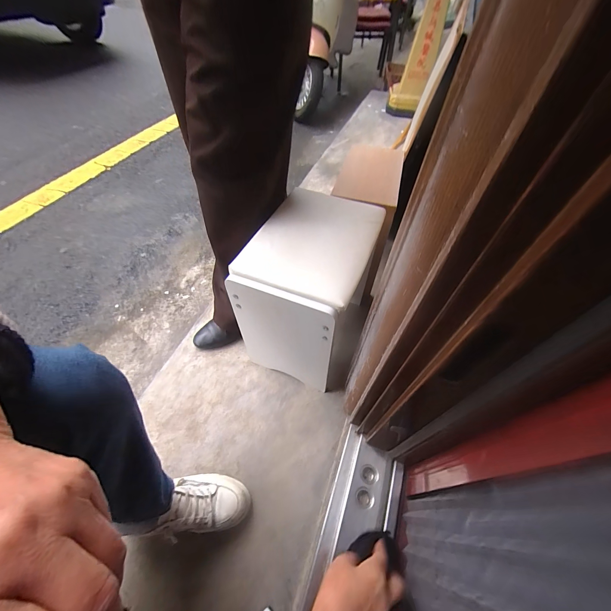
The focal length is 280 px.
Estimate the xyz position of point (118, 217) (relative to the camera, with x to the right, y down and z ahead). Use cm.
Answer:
(-96.2, -45.0, 144.1)

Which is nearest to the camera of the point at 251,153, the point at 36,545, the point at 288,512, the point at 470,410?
the point at 36,545

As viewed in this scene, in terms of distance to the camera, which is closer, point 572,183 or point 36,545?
point 36,545

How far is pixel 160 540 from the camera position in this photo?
21.48 inches

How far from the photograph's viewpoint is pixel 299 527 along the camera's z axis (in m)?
0.559

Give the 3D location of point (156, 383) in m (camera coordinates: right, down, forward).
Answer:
(-0.394, 0.206, 0.742)

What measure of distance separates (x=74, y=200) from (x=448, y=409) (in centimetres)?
199.1

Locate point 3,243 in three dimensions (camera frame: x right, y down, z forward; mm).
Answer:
(-1429, -294, 1329)

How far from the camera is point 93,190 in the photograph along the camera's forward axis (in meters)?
1.584

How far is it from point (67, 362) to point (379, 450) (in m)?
0.535

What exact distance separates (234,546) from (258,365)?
15.06 inches

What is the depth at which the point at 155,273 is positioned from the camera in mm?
1175

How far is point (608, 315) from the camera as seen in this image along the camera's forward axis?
16.9 centimetres

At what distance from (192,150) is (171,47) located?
186mm

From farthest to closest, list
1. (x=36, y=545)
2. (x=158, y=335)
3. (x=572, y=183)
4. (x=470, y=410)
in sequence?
1. (x=158, y=335)
2. (x=470, y=410)
3. (x=572, y=183)
4. (x=36, y=545)

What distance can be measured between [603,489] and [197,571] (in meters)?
0.903

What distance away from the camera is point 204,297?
109.5 centimetres

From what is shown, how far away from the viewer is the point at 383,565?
0.364m

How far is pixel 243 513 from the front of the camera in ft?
1.797

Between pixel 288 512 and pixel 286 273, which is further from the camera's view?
pixel 288 512

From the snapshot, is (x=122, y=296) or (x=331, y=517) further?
(x=122, y=296)

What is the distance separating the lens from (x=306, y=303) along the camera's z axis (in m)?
0.478

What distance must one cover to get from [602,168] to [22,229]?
1982 millimetres
